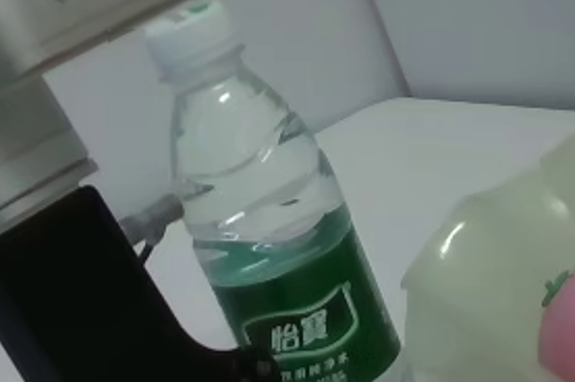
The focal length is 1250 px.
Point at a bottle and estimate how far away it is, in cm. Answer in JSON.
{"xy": [279, 254], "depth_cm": 45.2}
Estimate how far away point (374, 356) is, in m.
0.47
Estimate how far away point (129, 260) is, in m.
0.35
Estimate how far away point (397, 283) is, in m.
0.62
